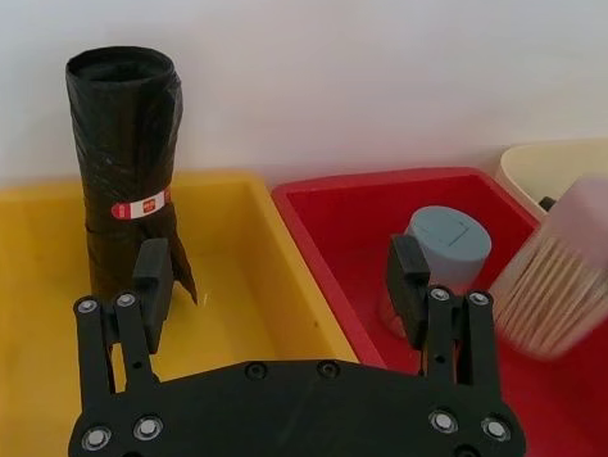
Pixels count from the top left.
Q1. How far into the scene is the upright black plastic roll at (127,155), counting from the camera? Use inches.
A1. 9.5

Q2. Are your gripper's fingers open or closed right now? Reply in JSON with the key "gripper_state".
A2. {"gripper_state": "open"}

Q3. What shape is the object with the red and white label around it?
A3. It is shaped like a tall cylinder.

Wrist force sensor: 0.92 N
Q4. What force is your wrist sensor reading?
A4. My wrist force sensor is reading 0.92 N.

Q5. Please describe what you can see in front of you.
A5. A yellow bin on the left has a black plastic roll standing in it, and a red bin next to it holds a clear container with a grey-blue lid. On the right there is a see-through container of thin sticks with a pinkish lid, and part of a cream bin shows behind it. A pale wall fills the background, and my black gripper is in the foreground.

Q6. If I'm looking through this camera, how far away is the spot at (303,399)? Use inches.
A6. 4.5

